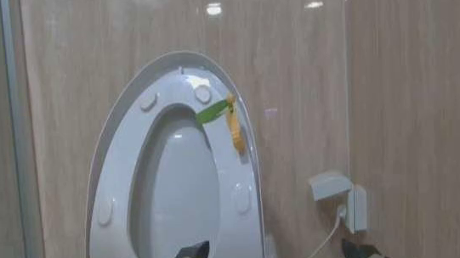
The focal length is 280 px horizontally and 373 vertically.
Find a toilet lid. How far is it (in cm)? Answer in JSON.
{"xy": [173, 186], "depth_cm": 65.4}
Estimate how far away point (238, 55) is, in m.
0.921
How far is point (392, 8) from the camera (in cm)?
60.1
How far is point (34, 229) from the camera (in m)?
0.931
